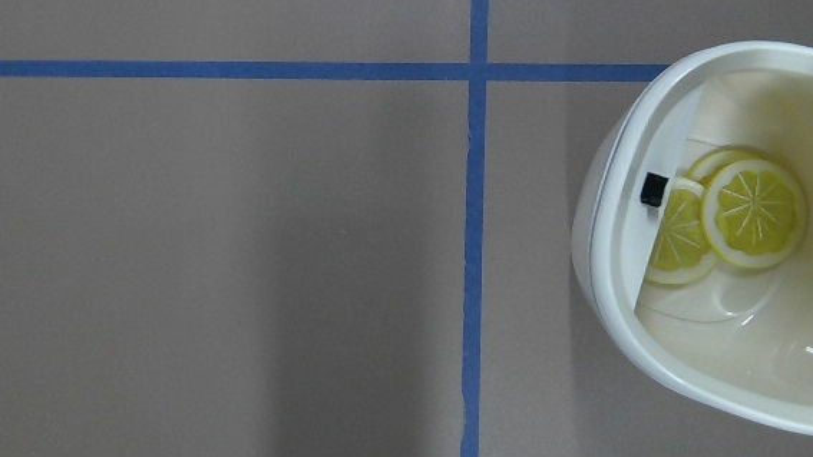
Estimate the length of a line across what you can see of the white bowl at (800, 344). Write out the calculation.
True size ~ 13.0 cm
Opposite edges: (744, 43), (744, 416)
Size in the image = 416 - 43 = 373 px
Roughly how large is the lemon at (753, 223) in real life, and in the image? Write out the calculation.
True size ~ 5.9 cm
Opposite edges: (753, 159), (753, 268)
Size in the image = 268 - 159 = 109 px
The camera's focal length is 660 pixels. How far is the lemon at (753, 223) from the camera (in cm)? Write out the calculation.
Depth = focal length * true size / size in the image = 660 * 5.9 / 109 = 35.7 cm
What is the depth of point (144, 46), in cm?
39.6
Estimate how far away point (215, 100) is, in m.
0.391
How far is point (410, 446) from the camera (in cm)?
37.1
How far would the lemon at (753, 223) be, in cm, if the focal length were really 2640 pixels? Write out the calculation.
Depth = focal length * true size / size in the image = 2640 * 5.9 / 109 = 142.9 cm
